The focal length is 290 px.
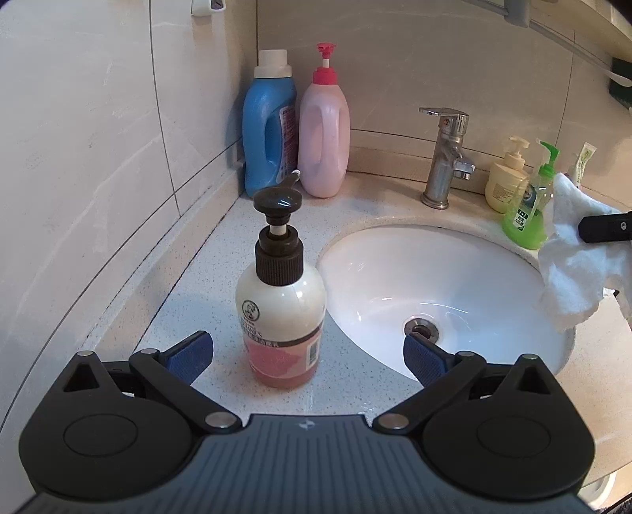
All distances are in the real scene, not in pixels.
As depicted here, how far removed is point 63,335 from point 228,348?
14.7cm

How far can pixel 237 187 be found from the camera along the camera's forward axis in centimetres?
44.4

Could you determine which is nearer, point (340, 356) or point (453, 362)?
point (453, 362)

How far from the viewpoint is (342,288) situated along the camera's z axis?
0.407 meters

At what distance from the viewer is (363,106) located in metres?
0.471

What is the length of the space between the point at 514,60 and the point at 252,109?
0.477 meters

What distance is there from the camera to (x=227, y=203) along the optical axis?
41.7 cm

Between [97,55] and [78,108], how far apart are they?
0.154ft

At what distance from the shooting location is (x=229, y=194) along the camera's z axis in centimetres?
41.8

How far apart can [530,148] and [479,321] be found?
362 mm

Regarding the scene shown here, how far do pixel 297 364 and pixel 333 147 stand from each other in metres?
0.288

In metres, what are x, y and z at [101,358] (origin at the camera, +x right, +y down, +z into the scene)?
(-0.171, 0.079, 0.189)

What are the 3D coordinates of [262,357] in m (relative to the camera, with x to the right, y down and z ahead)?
(-0.031, 0.064, 0.190)

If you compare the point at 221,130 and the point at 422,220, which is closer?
the point at 221,130

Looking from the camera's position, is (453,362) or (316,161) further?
(316,161)

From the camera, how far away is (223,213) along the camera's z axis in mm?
410

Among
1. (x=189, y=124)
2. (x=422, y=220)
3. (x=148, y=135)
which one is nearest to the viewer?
(x=148, y=135)

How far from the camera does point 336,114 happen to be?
1.190 feet

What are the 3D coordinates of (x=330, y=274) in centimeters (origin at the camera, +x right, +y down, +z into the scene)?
(2.8, 1.6, 37.9)

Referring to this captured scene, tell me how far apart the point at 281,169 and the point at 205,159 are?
131 millimetres

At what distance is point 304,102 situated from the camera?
0.386 m

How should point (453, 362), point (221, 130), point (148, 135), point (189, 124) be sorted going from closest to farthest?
point (453, 362), point (148, 135), point (189, 124), point (221, 130)

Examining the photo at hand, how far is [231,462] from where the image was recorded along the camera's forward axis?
4.6 centimetres
